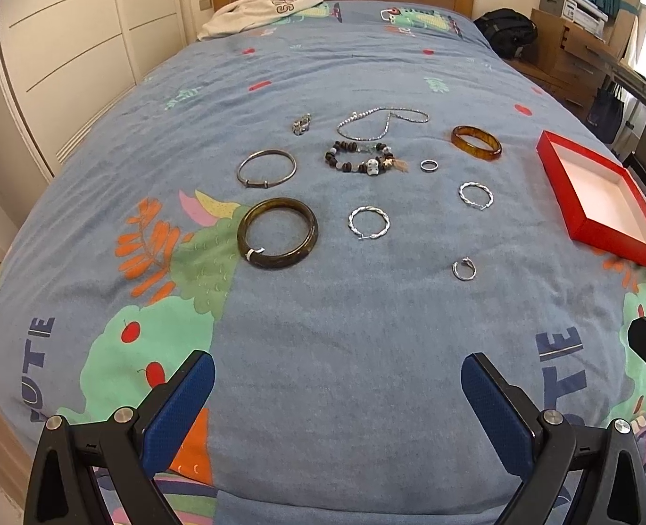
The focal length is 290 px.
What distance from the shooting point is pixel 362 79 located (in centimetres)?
47.9

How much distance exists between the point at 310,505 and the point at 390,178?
31.2 cm

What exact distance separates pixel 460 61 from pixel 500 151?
0.568 meters

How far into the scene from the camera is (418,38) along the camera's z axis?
2.595 feet

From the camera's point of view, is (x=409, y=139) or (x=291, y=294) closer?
(x=291, y=294)

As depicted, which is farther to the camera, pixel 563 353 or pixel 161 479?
pixel 563 353

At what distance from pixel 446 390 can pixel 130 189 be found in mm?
427

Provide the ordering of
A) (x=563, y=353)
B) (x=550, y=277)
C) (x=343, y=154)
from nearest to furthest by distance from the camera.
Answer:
1. (x=563, y=353)
2. (x=550, y=277)
3. (x=343, y=154)

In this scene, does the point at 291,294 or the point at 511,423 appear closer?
the point at 511,423

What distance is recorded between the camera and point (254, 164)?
12.86 inches

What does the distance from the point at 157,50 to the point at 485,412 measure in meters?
1.908

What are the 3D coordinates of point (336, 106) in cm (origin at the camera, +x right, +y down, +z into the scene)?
(1.9, -24.1, 40.3)

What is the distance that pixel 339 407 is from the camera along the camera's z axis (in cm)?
17.9

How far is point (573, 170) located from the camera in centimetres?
32.3

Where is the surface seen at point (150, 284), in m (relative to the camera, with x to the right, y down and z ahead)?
(-0.167, 0.020, 0.245)

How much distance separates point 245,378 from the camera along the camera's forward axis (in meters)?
0.193

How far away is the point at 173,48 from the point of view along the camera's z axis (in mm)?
1265

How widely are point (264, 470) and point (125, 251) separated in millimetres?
259

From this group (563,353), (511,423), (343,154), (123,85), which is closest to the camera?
(511,423)

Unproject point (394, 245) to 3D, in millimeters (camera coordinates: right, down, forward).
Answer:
(64, -16, 254)

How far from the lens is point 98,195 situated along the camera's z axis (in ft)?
1.088

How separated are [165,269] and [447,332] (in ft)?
0.843

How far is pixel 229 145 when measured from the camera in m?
0.353
